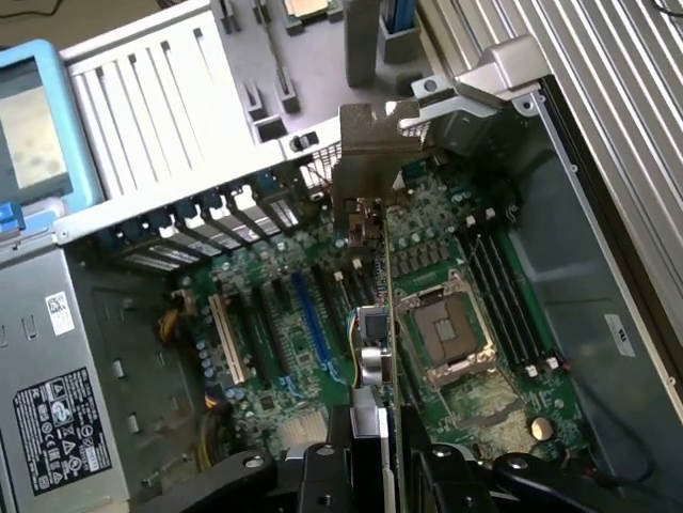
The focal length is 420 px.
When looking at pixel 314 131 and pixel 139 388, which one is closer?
pixel 314 131

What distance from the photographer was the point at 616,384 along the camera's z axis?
1.014 feet

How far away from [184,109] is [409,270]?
305 millimetres

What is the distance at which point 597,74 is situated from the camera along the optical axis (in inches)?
17.63

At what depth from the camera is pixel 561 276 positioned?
1.095 feet

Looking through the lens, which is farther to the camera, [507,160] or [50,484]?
[507,160]

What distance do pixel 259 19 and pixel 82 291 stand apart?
0.344m

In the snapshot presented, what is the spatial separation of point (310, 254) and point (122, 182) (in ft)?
0.740

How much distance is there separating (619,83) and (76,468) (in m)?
0.592

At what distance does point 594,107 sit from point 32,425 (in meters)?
0.564

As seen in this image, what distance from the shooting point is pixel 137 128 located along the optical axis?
463 millimetres

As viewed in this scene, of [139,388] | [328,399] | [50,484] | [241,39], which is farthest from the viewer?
[241,39]

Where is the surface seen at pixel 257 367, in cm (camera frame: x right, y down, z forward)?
(-7.8, 10.0, 39.6)

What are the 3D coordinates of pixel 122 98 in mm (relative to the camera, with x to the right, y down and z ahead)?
(-246, -183, 468)

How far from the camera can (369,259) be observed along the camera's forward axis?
0.405 m

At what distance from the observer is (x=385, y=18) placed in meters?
0.414

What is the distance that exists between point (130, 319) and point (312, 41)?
344 millimetres

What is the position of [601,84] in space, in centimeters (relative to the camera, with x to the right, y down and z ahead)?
(28.0, -19.0, 44.6)

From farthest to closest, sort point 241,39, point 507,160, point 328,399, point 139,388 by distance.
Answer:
point 241,39
point 328,399
point 507,160
point 139,388

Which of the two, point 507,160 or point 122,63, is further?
point 122,63

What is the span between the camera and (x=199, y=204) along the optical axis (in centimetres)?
30.8

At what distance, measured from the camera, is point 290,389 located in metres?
0.383

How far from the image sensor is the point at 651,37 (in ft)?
1.487
